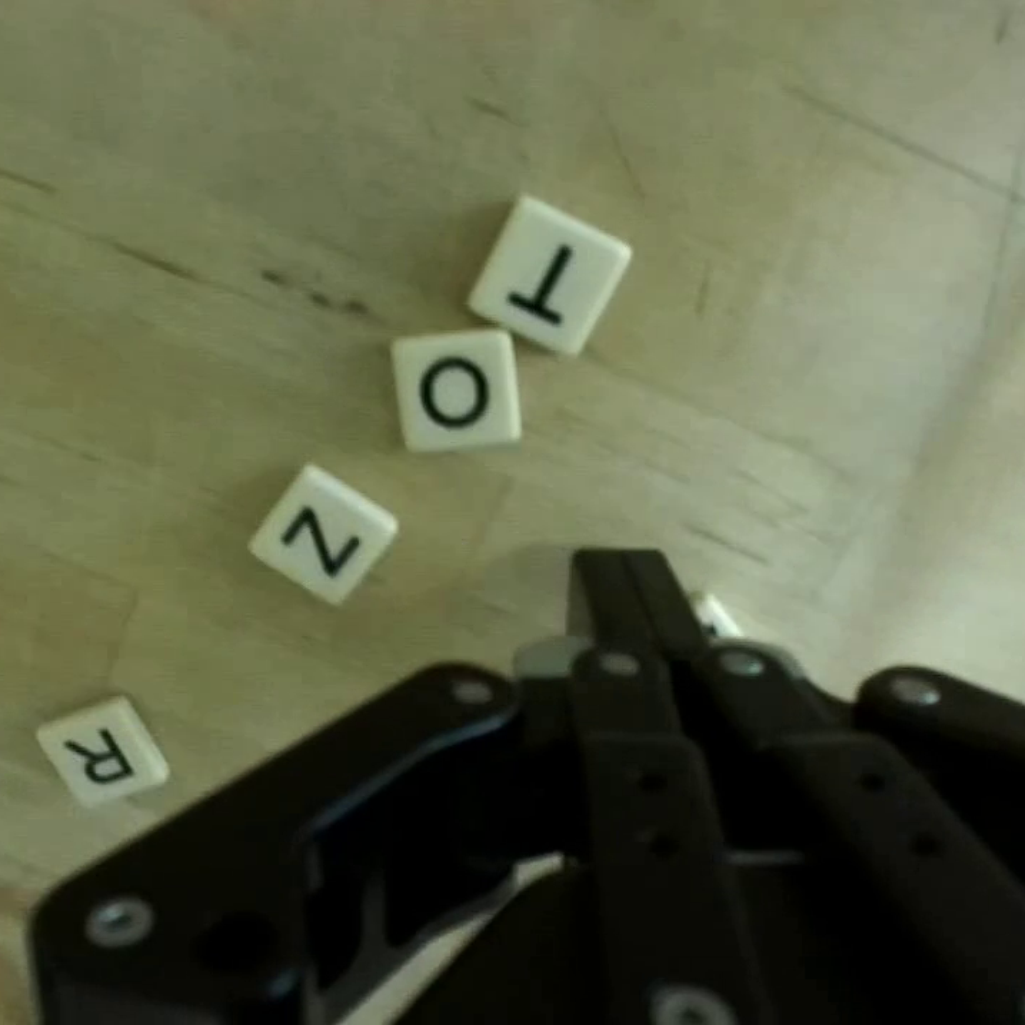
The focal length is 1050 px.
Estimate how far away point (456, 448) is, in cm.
17.2
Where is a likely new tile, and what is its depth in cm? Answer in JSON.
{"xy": [559, 262], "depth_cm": 15.8}
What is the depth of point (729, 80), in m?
0.149
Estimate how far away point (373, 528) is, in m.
0.174
